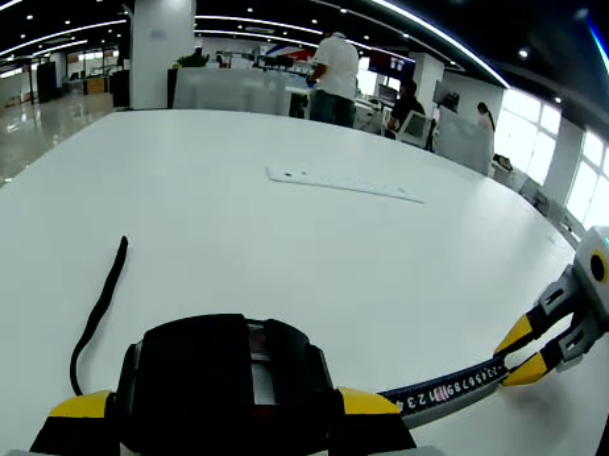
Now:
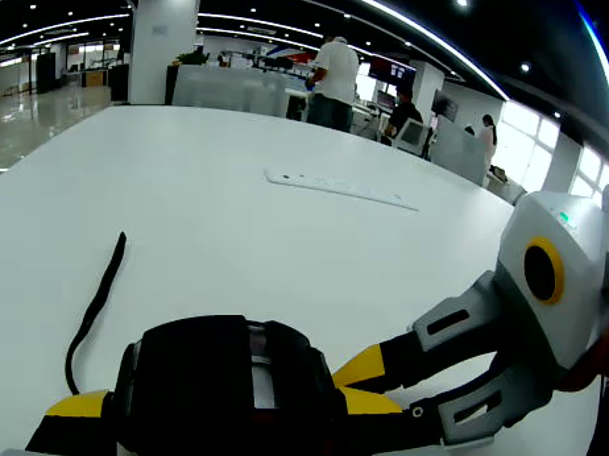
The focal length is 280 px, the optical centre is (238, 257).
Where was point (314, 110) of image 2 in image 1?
[316, 106]
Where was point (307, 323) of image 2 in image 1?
[311, 319]
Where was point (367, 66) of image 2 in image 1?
[366, 60]
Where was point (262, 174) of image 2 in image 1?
[264, 173]
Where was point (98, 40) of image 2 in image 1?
[97, 47]
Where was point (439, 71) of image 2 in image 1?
[439, 62]
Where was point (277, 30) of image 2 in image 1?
[275, 29]
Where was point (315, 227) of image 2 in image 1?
[318, 223]
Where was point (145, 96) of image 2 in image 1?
[147, 101]
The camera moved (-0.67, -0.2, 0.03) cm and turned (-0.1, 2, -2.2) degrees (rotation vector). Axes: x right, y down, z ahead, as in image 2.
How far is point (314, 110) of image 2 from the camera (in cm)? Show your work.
Same point in image 1: (316, 106)
Lens distortion: too large to triangulate
Depth: about 305.0 cm
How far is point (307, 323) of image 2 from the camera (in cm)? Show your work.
Same point in image 1: (311, 319)
Lens distortion: small
Corrected for the turn = (311, 319) rotated by (0.1, -2, 2.2) degrees = (298, 321)
Disparity in x = 298 - 307 = -9 px, too small to triangulate
Depth: about 20.3 cm
